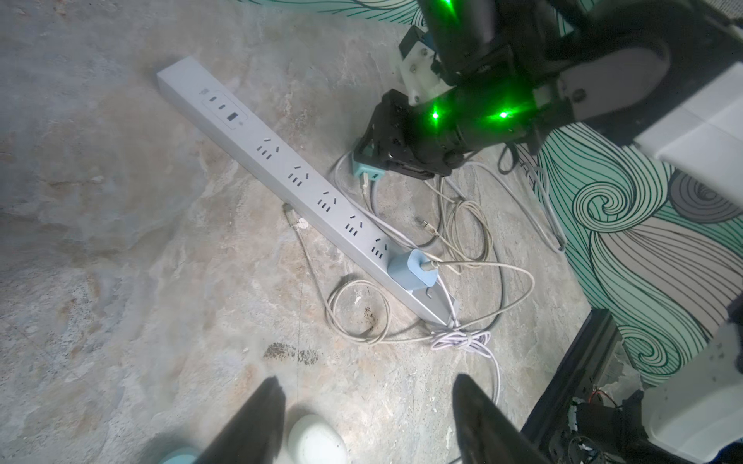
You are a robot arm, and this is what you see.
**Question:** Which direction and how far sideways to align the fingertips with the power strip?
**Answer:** left 7.3 centimeters

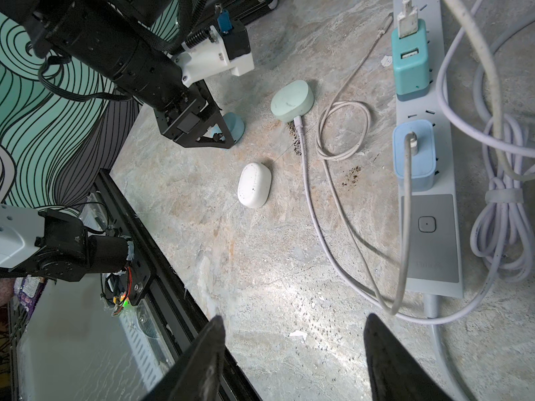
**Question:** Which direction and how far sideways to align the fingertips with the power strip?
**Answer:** right 11.4 centimeters

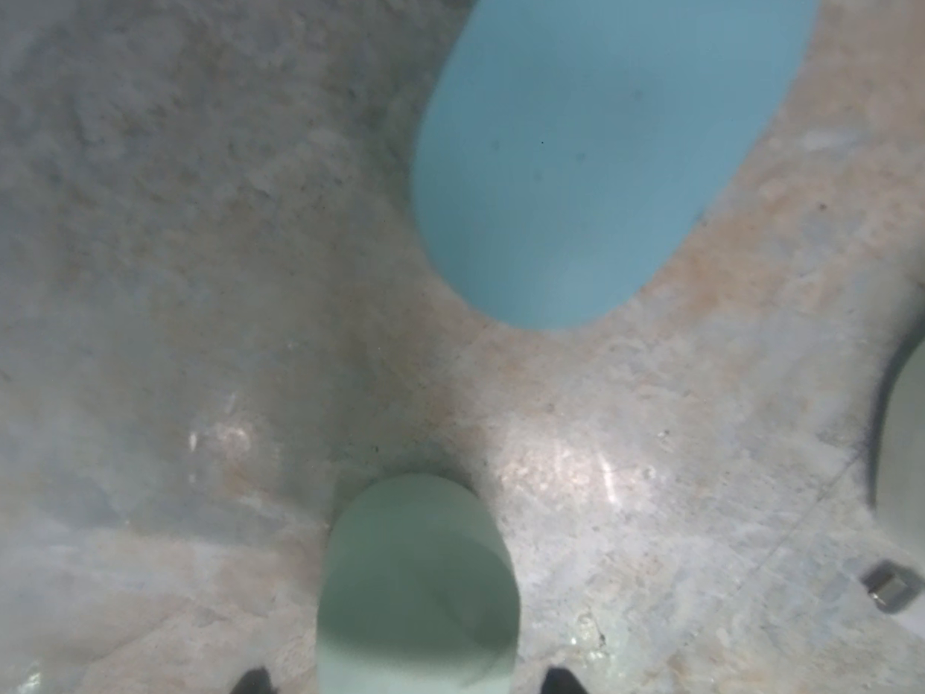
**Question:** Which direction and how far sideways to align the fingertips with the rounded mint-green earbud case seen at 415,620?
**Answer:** right 0.2 centimeters

